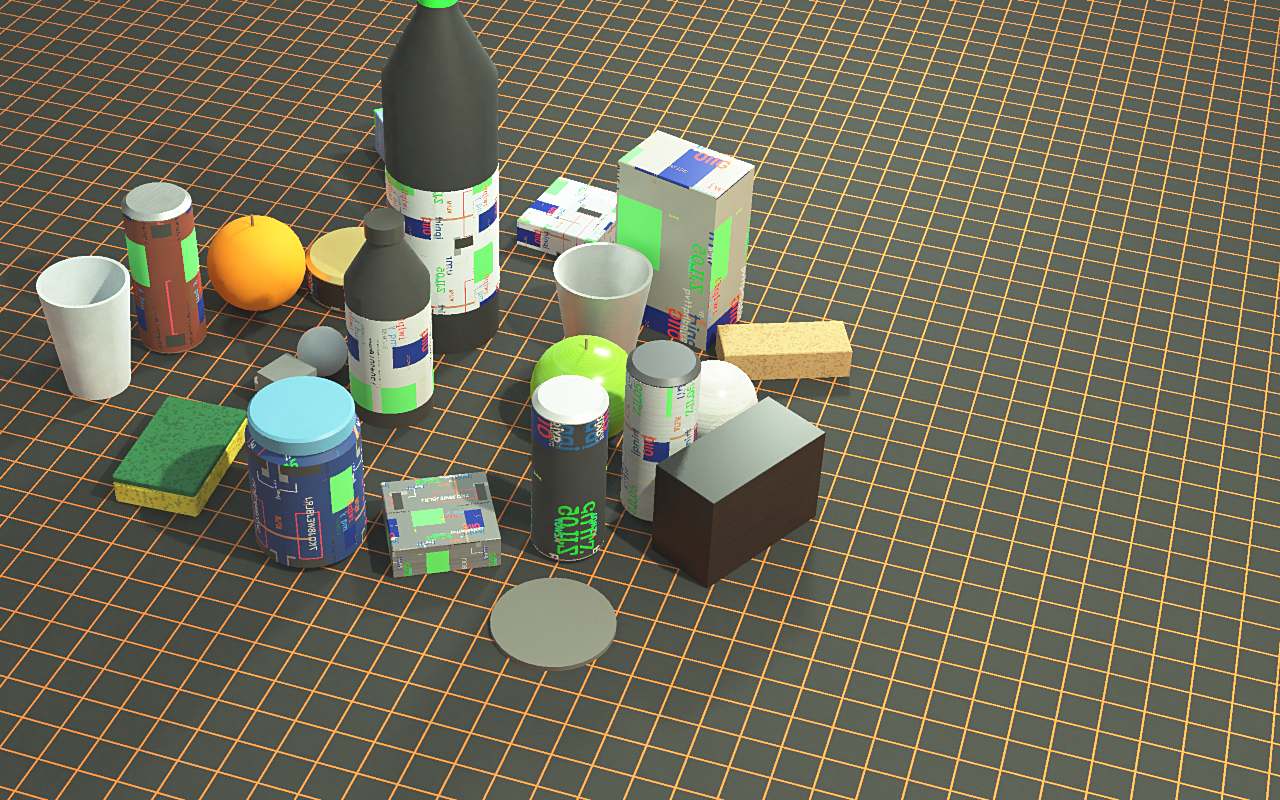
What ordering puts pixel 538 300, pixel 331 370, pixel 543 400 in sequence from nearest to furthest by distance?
pixel 543 400 < pixel 331 370 < pixel 538 300

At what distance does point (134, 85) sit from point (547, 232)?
0.488 metres

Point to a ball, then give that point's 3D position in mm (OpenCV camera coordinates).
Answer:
(323, 350), at (-247, -39, 1572)

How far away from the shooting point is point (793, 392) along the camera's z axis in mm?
1606

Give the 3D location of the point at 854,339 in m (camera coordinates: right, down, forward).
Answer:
(0.178, -0.050, 1.665)

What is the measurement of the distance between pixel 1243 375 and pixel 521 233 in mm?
618

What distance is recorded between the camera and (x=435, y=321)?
1607 mm

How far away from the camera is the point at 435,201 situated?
1536 mm

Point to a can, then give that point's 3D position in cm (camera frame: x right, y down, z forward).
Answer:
[569,467], at (-4.8, 4.6, 138.1)

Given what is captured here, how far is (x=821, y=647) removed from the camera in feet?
4.538

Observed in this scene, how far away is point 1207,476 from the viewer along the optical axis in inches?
60.75

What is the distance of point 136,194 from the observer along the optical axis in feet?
5.088

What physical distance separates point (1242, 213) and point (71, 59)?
1.132 m

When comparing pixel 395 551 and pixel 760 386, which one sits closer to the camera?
pixel 395 551

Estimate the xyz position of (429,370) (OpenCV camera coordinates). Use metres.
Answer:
(-0.162, -0.023, 1.543)

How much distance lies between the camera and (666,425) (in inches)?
55.71

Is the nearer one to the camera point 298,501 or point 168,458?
point 298,501

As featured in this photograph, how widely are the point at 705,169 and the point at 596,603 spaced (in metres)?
0.379

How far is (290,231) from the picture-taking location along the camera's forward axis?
1647mm
